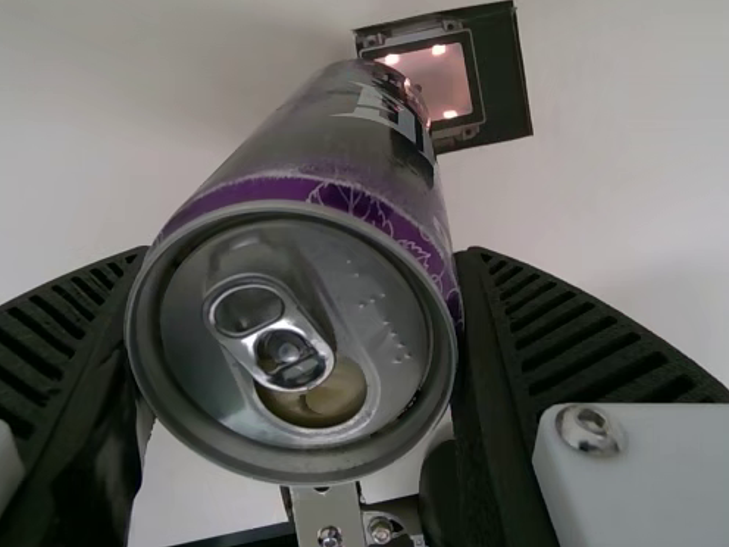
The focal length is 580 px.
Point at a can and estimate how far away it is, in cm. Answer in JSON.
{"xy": [293, 321], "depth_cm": 8.9}
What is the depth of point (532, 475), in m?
0.07
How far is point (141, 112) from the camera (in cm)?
24.8
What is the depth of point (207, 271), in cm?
9.3
